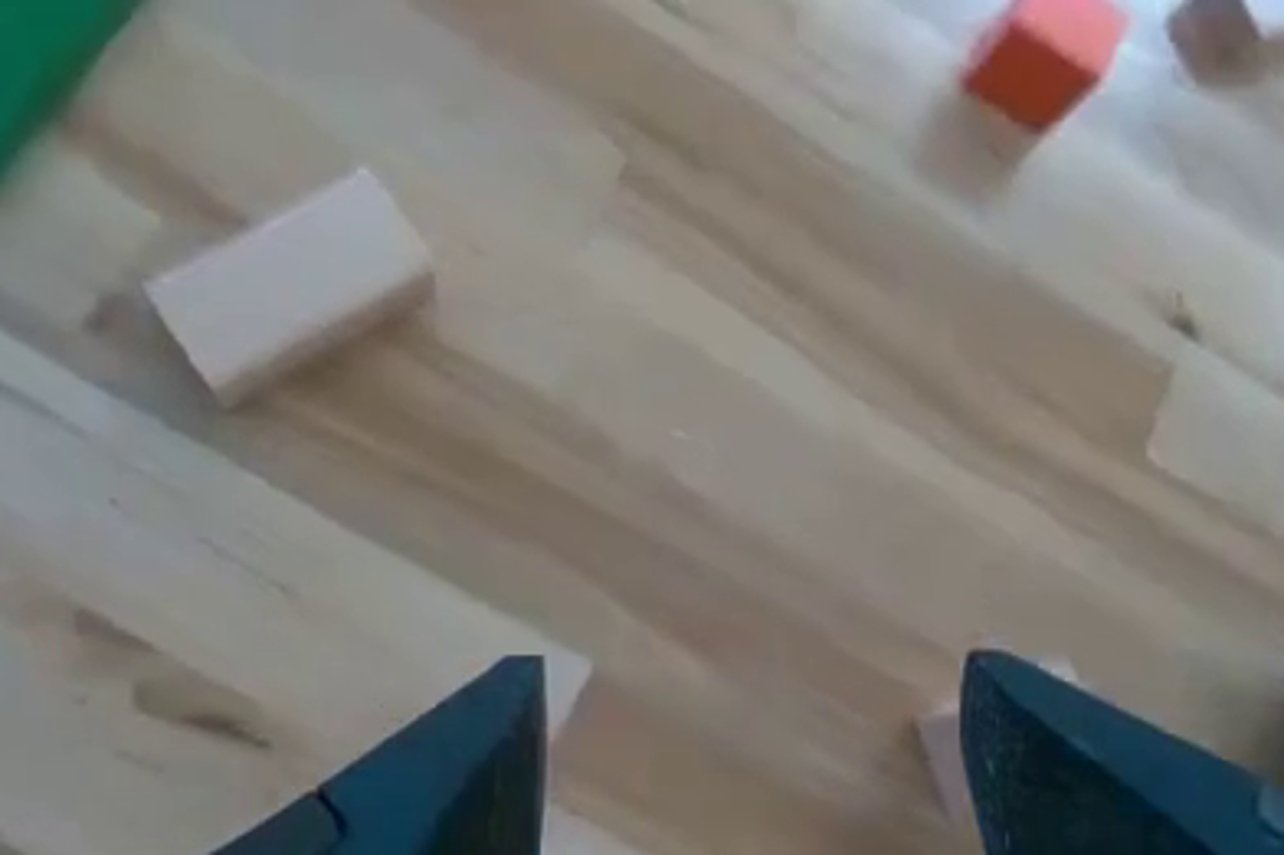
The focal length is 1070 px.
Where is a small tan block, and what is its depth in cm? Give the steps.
Position in the image: (322, 270)
Endpoints: (182, 348), (407, 226)
Size in pixels = √((407 - 182)² + (348 - 226)²) = 256 px
True size ≈ 6.1 cm
Distance from the camera = focal length · true size / size in pixels = 1070 · 6.1 / 256 = 25.5 cm
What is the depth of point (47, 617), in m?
0.235
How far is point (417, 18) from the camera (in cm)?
29.3
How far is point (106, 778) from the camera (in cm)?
23.1
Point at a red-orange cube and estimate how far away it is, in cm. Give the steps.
Position in the image: (1043, 57)
Endpoints: (1001, 19), (1096, 83)
Size in pixels = √((1096 - 1001)² + (83 - 19)²) = 115 px
True size ≈ 3.4 cm
Distance from the camera = focal length · true size / size in pixels = 1070 · 3.4 / 115 = 31.6 cm
